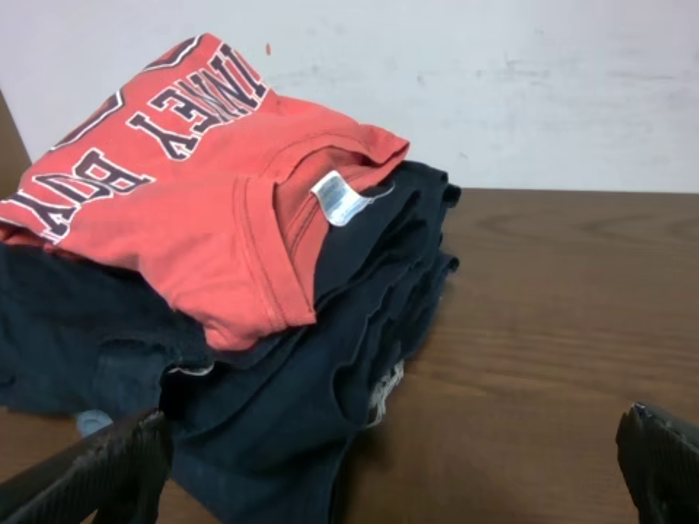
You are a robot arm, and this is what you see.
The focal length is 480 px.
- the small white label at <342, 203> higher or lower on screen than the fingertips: higher
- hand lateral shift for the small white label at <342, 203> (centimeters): left: 3.4
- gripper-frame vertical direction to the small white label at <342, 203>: down
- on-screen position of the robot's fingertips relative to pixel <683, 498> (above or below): above
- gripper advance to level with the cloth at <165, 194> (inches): 6.9
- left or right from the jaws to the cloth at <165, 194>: left
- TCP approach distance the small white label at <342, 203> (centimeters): 22.2
